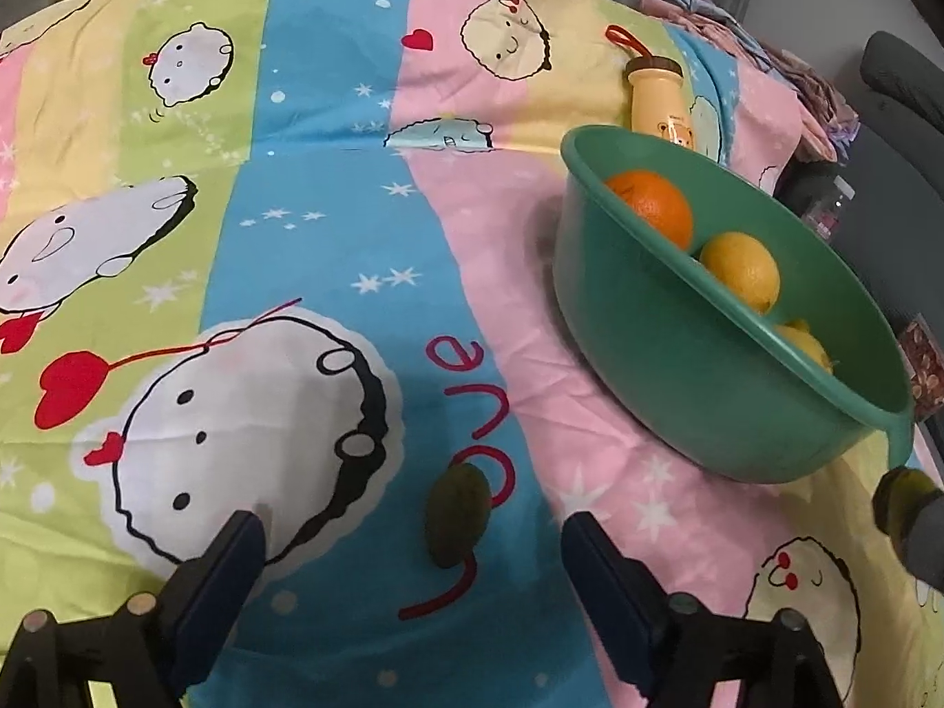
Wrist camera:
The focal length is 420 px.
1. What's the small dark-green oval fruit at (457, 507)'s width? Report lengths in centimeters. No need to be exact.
2 cm
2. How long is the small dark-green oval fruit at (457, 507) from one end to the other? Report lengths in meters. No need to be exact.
0.03 m
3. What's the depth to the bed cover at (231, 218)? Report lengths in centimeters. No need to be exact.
21 cm
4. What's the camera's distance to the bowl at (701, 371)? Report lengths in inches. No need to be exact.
4 in
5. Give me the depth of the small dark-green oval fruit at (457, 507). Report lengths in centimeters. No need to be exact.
11 cm
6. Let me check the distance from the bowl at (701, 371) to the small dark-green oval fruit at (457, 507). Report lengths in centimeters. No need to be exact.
9 cm
